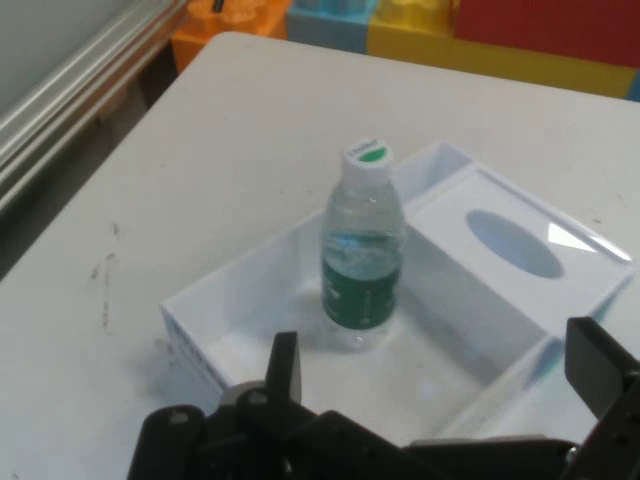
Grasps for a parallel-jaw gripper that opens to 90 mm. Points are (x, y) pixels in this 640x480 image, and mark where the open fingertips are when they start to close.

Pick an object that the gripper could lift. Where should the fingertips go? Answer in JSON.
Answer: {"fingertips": [[325, 197], [407, 192]]}

